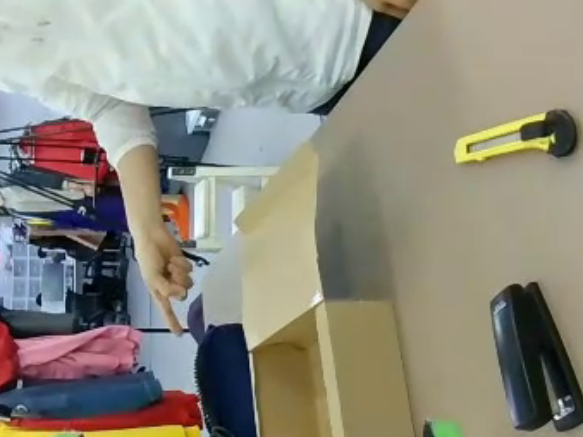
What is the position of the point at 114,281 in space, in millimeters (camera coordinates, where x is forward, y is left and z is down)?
(6149, 1804, 632)

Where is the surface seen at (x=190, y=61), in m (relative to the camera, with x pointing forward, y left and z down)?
(0.798, 0.131, -0.209)

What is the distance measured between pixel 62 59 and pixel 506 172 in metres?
0.579

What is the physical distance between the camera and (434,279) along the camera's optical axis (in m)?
0.613

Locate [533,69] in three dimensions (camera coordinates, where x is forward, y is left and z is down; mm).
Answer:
(491, -205, -127)

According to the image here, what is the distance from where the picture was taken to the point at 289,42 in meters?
0.810

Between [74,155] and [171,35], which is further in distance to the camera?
[74,155]

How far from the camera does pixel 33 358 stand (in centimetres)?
217.8

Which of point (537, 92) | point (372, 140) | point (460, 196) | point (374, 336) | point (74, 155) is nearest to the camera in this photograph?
point (537, 92)

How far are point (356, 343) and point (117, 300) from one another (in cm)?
590.6

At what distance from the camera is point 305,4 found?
78.2 centimetres

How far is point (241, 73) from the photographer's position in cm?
83.2

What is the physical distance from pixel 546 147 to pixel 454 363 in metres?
0.226

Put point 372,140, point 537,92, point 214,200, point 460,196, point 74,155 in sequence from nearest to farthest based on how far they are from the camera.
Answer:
point 537,92, point 460,196, point 372,140, point 214,200, point 74,155

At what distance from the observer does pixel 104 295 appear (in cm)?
608.1

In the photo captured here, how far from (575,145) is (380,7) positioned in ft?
1.403

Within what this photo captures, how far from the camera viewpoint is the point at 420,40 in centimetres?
64.3

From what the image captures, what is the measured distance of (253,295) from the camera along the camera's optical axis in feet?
2.766

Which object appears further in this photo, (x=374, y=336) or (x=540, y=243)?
(x=374, y=336)

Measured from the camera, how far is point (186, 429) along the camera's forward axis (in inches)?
82.93

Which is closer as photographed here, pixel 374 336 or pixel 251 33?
pixel 374 336

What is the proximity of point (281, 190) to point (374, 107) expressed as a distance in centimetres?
16.2

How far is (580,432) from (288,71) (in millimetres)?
604
